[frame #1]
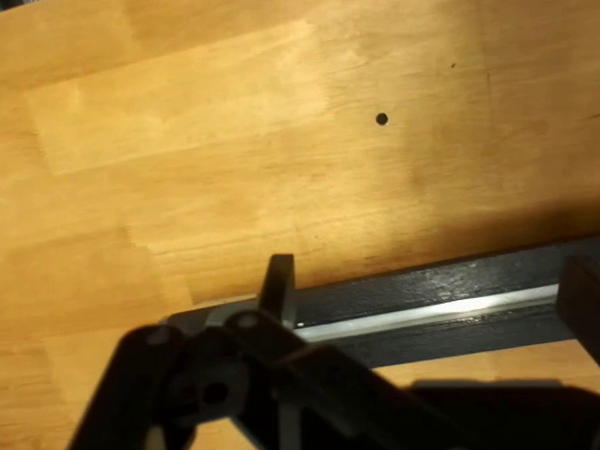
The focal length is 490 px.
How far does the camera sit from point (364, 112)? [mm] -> About 375 mm.
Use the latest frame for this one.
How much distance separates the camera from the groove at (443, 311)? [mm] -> About 337 mm.
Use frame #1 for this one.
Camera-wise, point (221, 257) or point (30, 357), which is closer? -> Point (221, 257).
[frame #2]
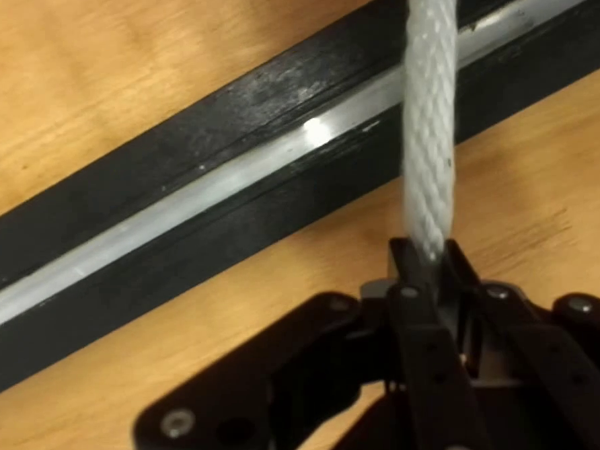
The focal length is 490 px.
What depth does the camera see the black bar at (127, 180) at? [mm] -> About 217 mm.
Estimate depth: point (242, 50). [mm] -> About 257 mm.
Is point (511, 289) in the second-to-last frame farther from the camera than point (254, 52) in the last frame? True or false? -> True.
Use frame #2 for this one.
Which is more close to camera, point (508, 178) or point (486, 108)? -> Point (486, 108).
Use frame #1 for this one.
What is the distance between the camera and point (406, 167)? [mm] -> About 376 mm.
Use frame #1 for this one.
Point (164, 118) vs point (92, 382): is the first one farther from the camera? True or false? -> False.
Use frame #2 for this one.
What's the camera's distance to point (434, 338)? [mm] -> About 99 mm.
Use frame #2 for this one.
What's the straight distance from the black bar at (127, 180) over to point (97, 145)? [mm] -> About 71 mm.
